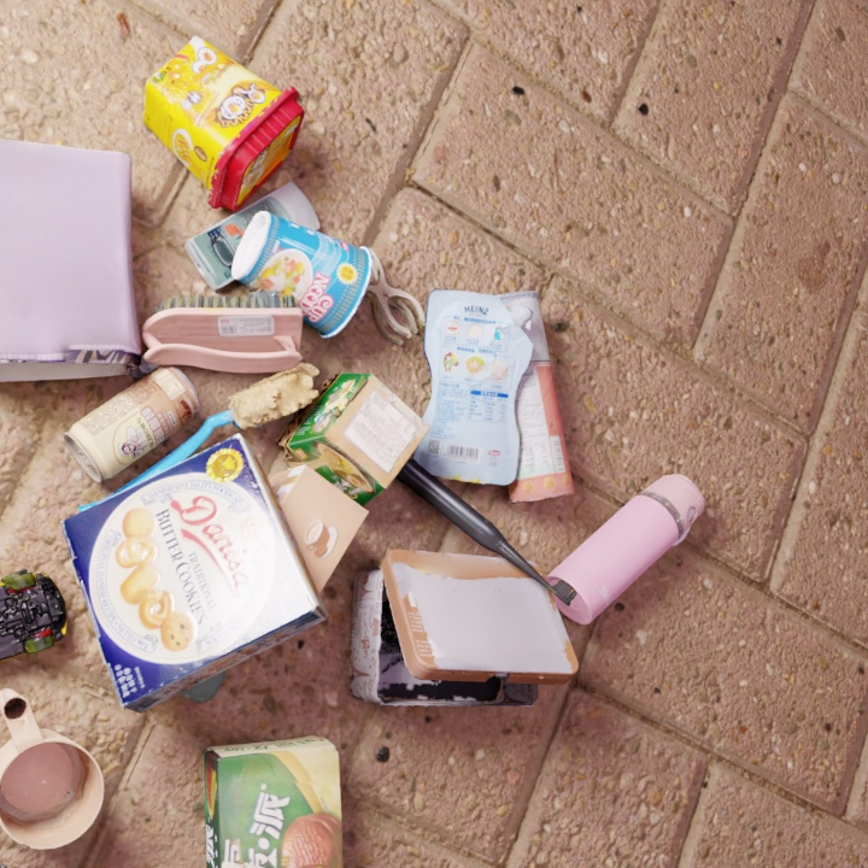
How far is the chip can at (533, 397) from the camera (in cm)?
115.5
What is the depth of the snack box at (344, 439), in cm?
106.0
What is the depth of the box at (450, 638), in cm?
104.8
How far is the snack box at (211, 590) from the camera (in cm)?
94.3
